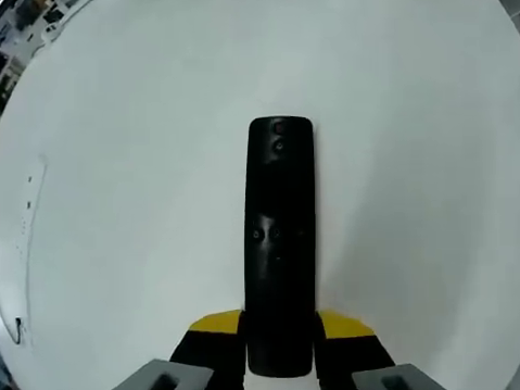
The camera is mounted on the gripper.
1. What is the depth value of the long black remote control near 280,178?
It's about 0.109 meters away.
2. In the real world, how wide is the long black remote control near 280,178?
About 0.034 meters across.
